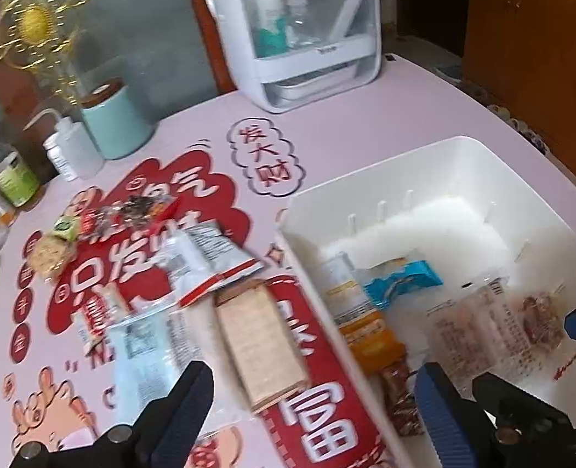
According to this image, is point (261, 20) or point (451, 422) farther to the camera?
point (261, 20)

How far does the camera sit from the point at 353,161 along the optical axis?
1.500 ft

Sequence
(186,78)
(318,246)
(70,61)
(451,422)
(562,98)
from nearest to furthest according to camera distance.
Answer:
(451,422) < (318,246) < (70,61) < (186,78) < (562,98)

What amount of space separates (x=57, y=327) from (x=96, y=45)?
52.4 centimetres

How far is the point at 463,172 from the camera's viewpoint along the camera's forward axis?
1.158ft

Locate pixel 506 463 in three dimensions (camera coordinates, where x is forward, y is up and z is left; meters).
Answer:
(0.052, -0.051, -0.050)

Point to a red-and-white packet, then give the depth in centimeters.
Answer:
(212, 256), 34.4 centimeters

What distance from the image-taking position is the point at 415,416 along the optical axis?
22.4 centimetres

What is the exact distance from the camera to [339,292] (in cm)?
30.7

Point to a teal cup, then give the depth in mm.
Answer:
[114, 117], 523 mm

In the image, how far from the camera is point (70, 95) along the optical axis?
1.806ft

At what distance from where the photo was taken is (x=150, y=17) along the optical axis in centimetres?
52.3

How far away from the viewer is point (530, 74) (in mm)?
1355

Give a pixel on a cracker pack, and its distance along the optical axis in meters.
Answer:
(263, 341), 0.298 meters

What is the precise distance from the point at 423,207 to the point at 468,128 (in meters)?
0.224

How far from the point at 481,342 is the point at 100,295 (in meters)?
0.415

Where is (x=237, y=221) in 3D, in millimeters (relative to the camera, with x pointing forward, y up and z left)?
(419, 17, 63)

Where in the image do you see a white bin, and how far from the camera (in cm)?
(428, 155), 33.0 cm

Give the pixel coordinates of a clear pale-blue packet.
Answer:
(147,353)

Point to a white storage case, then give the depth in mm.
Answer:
(306, 19), 469 mm

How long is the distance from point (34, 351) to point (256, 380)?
0.335 meters

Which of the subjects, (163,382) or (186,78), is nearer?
(163,382)

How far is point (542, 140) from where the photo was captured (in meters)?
1.459
